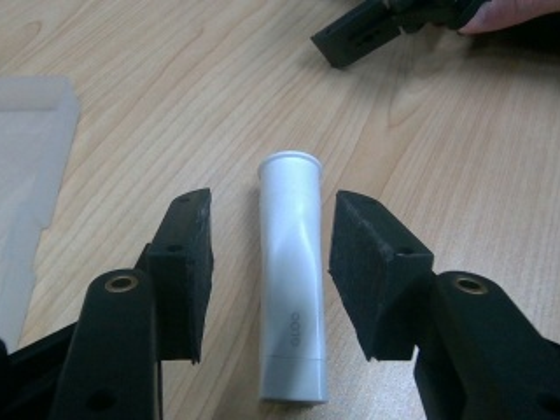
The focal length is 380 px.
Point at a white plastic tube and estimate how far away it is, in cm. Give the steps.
Location: (293, 280)
Endpoints: (261, 277), (321, 277)
Size in the image = 321 - 261 = 60 px
True size ≈ 2.0 cm
Distance from the camera = focal length × true size / size in the image = 380 × 2.0 / 60 = 12.7 cm
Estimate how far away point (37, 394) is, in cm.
6.2
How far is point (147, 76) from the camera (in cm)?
21.0
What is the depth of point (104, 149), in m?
0.181
